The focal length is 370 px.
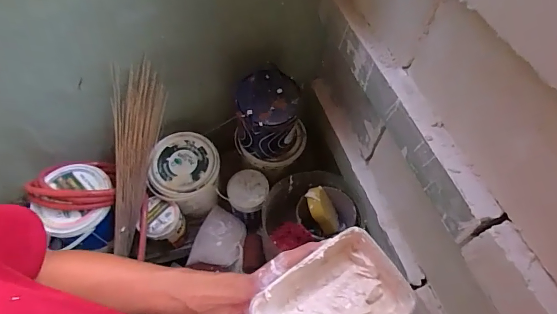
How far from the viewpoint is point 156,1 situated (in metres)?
0.713

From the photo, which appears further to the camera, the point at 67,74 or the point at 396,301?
the point at 67,74

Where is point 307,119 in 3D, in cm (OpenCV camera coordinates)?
(7.1, -9.1, 89.0)

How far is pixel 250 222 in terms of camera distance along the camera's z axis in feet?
3.221

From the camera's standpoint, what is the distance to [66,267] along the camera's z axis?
40.5 cm

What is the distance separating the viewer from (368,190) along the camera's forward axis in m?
0.848

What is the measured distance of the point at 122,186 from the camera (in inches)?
32.62

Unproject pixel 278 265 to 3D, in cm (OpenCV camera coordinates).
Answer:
(0.0, 12.8, 43.3)

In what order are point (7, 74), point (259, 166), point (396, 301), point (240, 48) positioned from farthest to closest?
point (259, 166)
point (240, 48)
point (7, 74)
point (396, 301)

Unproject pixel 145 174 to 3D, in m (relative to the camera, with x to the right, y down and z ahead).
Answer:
(-0.306, 0.041, 0.841)

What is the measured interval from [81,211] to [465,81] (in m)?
0.819

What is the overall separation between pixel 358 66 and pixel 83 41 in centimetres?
53.7

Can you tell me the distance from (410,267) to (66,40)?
0.804m

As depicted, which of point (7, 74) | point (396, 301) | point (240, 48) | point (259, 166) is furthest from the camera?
point (259, 166)

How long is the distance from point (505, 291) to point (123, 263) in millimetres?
493

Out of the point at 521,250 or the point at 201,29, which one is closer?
the point at 521,250

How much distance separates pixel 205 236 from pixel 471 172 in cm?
62.6

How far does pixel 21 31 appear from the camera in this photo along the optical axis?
0.656 metres

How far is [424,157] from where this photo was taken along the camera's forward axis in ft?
1.892

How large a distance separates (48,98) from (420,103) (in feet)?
2.417

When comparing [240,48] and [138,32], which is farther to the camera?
[240,48]

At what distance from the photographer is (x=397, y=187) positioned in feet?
2.613

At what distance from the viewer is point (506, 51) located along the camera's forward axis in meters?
0.467
